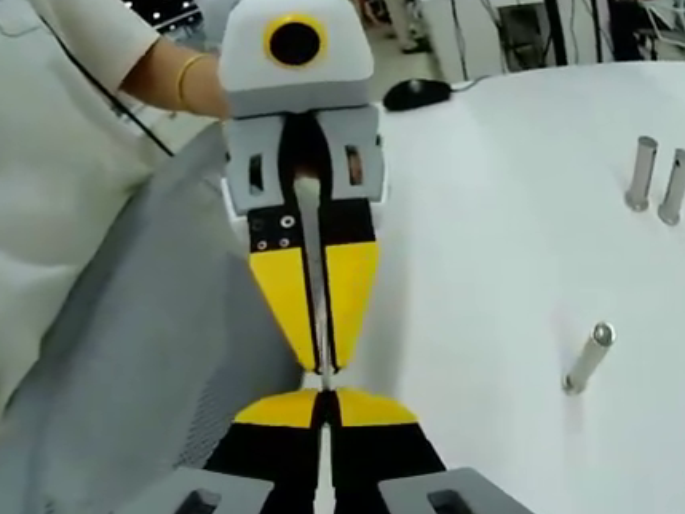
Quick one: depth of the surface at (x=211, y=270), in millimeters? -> The surface at (x=211, y=270) sits about 269 mm away.
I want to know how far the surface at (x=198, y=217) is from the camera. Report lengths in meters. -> About 0.269 m from the camera.
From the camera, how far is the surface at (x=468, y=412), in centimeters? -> Maybe 18.3 cm.
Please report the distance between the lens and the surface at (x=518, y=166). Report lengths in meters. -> 0.310 m, roughly.
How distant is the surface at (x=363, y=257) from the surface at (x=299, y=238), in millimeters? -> It comes to 26 mm.
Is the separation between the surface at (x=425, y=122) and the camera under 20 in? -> yep
